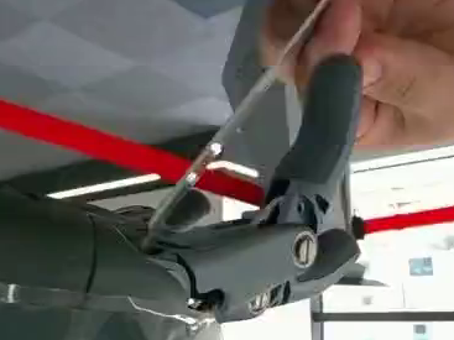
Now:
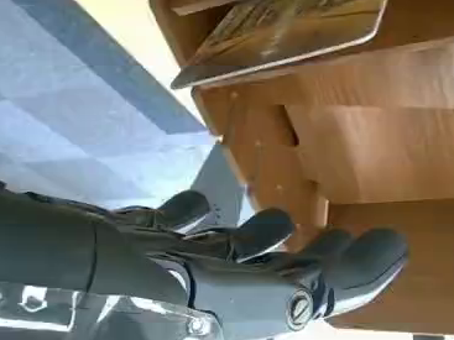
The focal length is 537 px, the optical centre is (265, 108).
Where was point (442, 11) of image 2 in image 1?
out of view
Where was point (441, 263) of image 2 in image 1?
out of view
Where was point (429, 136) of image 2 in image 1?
out of view
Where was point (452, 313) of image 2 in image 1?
out of view
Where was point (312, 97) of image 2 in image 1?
out of view
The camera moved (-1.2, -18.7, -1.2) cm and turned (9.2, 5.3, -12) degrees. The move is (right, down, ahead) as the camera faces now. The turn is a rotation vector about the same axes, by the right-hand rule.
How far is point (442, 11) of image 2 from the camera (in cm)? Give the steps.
Match in image 1: out of view, so can't triangulate
Estimated depth ≈ 15.8 cm
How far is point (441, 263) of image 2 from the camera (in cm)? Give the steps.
Match in image 1: out of view, so can't triangulate
Estimated depth ≈ 23.9 cm
